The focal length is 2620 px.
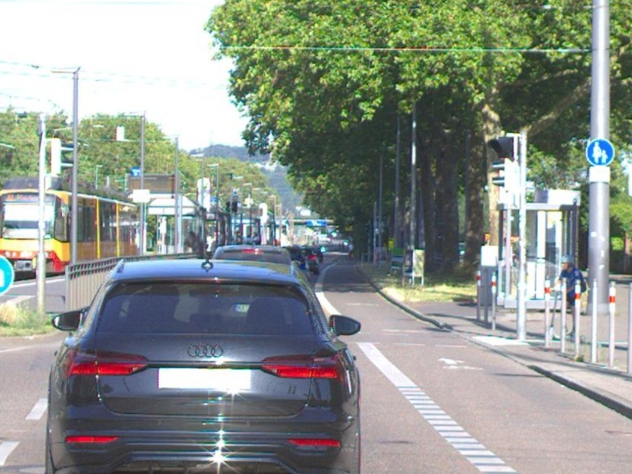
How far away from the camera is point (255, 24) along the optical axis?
257 feet

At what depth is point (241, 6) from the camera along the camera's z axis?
3111 inches

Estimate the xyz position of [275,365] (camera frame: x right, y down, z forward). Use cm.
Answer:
(-22, 70, 1451)

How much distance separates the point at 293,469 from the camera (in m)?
14.4

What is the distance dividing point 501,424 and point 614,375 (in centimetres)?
831

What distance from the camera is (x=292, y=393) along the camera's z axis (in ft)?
47.4

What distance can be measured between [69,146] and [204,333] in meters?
29.7

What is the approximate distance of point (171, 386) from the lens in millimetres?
14087

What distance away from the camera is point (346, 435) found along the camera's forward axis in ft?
47.5

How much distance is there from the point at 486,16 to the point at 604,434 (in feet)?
156

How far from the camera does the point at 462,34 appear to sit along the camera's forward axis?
69592 mm

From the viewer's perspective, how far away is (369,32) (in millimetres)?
71697

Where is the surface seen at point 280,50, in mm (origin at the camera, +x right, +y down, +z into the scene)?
(-997, -5244, 74303)

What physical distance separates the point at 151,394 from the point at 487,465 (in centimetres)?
510

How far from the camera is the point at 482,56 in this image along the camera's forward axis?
68.9 metres

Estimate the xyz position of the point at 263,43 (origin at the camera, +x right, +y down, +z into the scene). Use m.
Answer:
(-1.56, -5.76, 78.42)
